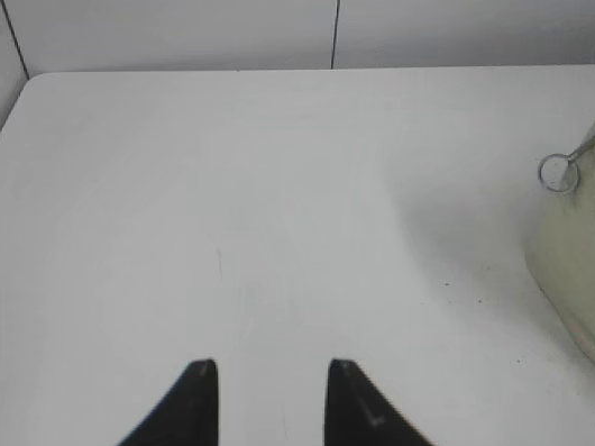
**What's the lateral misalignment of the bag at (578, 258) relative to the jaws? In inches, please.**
8.7 inches right

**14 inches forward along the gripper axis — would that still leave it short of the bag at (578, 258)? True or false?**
false

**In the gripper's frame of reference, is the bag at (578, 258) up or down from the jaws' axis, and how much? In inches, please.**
2.9 inches down

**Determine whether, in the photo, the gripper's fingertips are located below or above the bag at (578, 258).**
below

